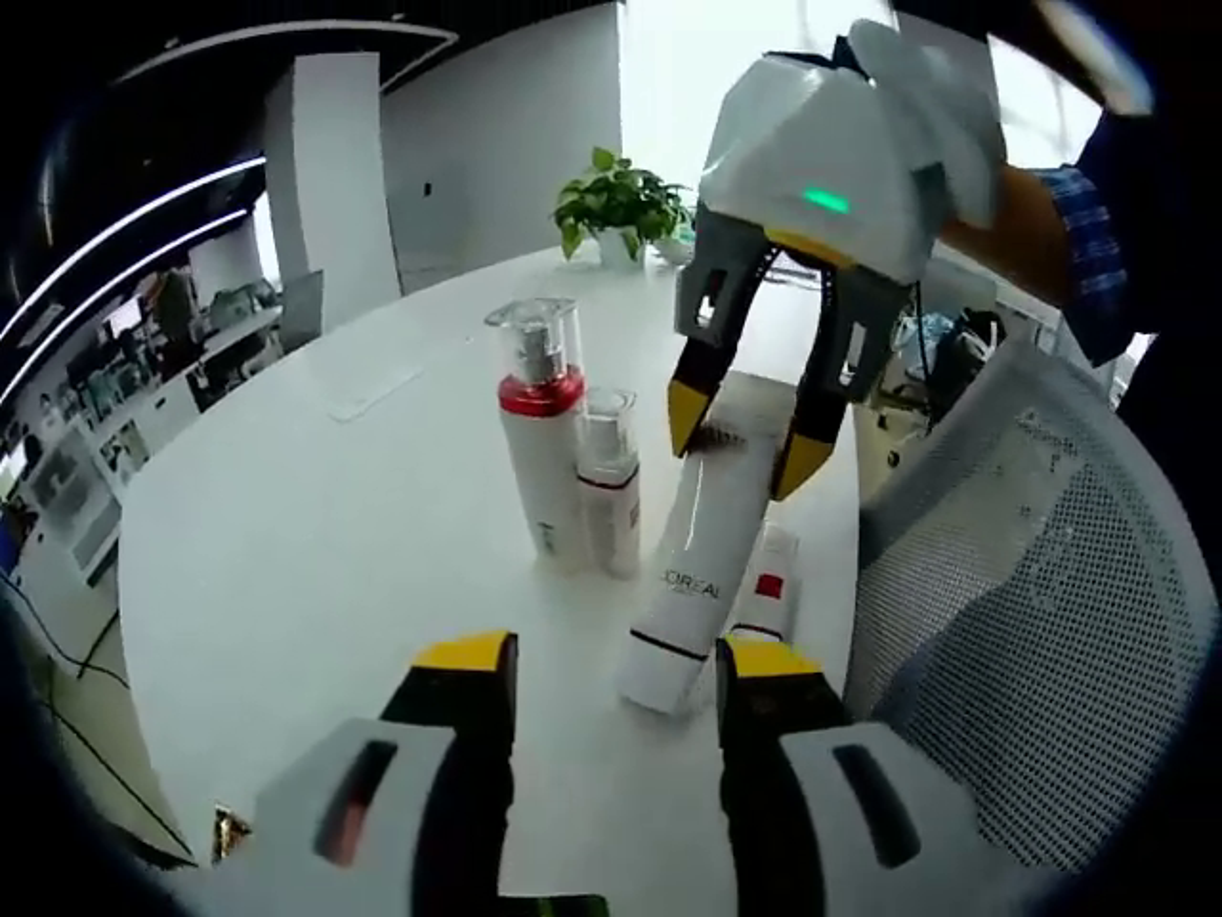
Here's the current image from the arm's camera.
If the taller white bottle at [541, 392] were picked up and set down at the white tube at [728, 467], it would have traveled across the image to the right.
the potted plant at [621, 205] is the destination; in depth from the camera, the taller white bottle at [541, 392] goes farther
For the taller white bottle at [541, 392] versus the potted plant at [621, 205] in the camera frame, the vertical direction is down.
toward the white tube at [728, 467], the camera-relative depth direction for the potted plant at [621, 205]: closer
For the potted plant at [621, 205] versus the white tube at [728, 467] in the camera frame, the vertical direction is up.
